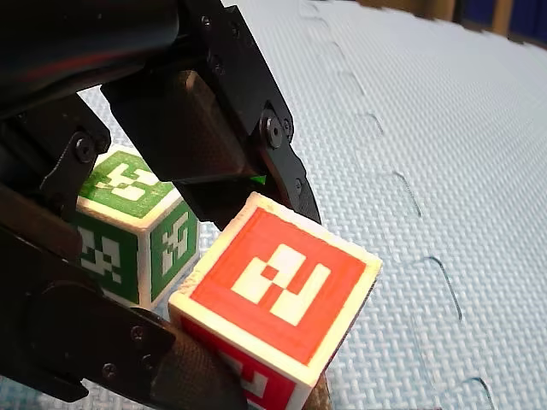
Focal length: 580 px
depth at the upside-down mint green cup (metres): not visible
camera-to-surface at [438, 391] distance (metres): 0.156
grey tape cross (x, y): not in this picture
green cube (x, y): [128, 221]
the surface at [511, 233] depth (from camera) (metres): 0.219
